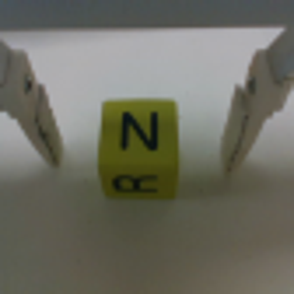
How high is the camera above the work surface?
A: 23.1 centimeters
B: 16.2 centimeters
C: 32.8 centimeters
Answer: B: 16.2 centimeters
